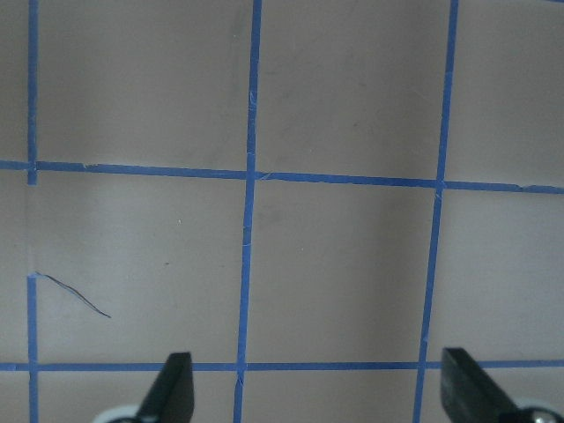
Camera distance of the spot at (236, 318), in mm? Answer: Approximately 507 mm.
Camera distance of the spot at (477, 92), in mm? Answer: Approximately 509 mm.
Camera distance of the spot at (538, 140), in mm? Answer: Approximately 525 mm.
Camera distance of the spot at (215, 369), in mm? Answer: Approximately 510 mm.
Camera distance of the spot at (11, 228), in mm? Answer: Approximately 466 mm.
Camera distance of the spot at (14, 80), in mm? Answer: Approximately 449 mm.
